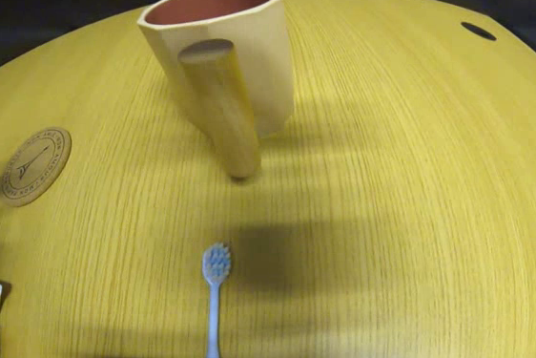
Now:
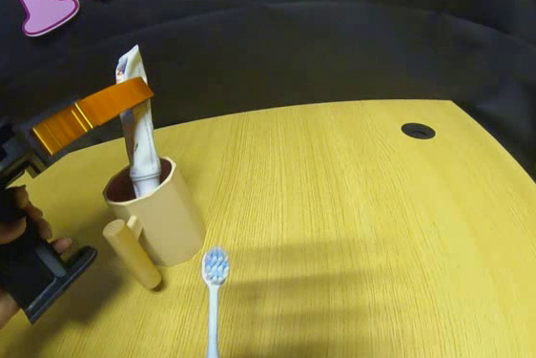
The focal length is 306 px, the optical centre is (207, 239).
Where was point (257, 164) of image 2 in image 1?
[322, 31]
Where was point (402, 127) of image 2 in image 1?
[461, 24]
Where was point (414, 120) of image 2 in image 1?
[469, 21]
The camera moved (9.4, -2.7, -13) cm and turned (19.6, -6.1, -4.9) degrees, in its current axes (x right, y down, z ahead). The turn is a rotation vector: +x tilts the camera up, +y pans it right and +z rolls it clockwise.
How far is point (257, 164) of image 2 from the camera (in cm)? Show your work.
Same point in image 1: (322, 31)
Lens distortion: too large to triangulate
Depth ≈ 41.2 cm
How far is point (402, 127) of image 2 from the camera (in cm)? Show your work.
Same point in image 1: (461, 24)
Lens distortion: too large to triangulate
Depth ≈ 37.8 cm
